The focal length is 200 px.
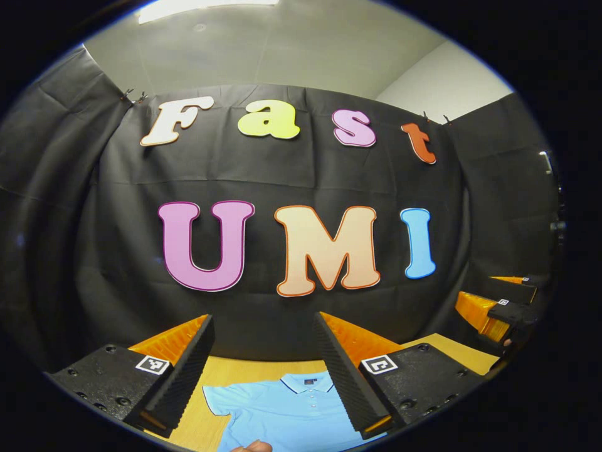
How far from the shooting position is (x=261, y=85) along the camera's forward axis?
0.739 meters

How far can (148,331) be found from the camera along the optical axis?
18.26 inches

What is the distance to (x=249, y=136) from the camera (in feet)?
2.077

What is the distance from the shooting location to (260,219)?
553 millimetres

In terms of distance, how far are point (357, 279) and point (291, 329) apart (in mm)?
262

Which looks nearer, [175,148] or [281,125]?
[175,148]

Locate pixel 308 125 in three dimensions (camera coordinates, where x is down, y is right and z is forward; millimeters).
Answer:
(-437, 44, 690)

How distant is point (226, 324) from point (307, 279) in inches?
11.72

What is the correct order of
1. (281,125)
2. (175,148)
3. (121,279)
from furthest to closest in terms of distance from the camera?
(281,125), (175,148), (121,279)

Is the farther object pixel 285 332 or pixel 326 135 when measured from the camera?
pixel 326 135

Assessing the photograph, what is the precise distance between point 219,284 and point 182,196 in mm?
323

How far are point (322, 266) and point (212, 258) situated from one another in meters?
0.317

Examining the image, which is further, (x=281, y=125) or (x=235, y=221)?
(x=281, y=125)

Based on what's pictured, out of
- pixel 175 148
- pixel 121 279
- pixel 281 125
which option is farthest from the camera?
pixel 281 125

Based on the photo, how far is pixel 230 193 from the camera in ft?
1.823

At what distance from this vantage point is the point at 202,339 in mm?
101

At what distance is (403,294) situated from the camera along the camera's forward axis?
58.7 cm

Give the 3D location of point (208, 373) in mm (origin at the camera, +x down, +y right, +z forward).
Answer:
(518, -255, 406)

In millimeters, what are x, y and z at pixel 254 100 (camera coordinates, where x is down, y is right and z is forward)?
(-618, -173, 693)

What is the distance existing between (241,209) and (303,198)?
188 millimetres

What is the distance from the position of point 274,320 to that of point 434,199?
762 mm

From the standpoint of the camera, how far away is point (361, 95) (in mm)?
1442

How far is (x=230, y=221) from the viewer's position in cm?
52.8
